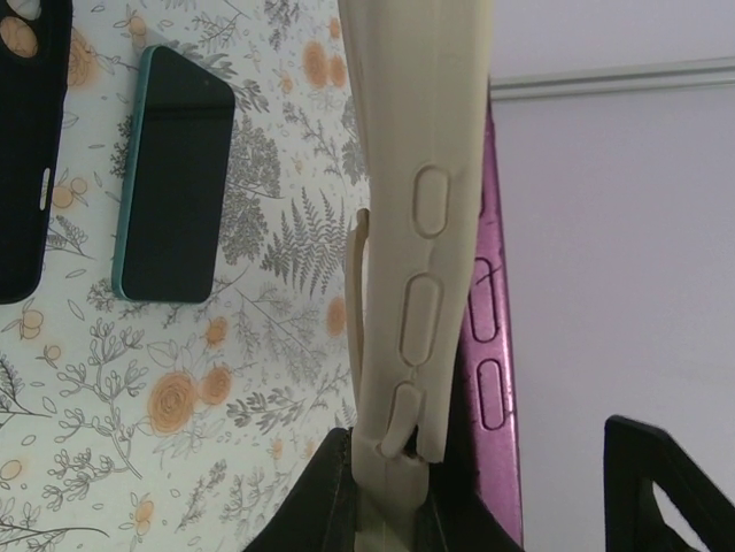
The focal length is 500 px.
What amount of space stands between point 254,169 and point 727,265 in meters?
0.65

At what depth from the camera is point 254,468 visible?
0.40m

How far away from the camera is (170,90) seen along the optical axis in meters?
0.29

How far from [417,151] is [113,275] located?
263 mm

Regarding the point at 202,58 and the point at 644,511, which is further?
the point at 202,58

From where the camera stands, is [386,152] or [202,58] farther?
[202,58]

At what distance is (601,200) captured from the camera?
0.73 meters

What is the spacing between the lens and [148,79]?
27.6 centimetres

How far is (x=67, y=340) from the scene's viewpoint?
25.2 centimetres

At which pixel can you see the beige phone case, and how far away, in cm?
(416, 230), 5.6 cm

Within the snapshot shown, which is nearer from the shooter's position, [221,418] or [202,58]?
[202,58]

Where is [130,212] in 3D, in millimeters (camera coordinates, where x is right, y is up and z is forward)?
(-130, 35, 273)

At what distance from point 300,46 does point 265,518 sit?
0.40 meters

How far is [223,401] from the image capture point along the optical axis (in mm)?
362

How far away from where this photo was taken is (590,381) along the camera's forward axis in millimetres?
728

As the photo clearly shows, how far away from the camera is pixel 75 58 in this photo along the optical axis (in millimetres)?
247

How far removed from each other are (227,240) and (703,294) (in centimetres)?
65.2

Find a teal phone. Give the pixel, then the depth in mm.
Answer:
(176, 173), 299 mm

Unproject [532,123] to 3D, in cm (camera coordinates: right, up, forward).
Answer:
(26.2, 24.2, 78.2)
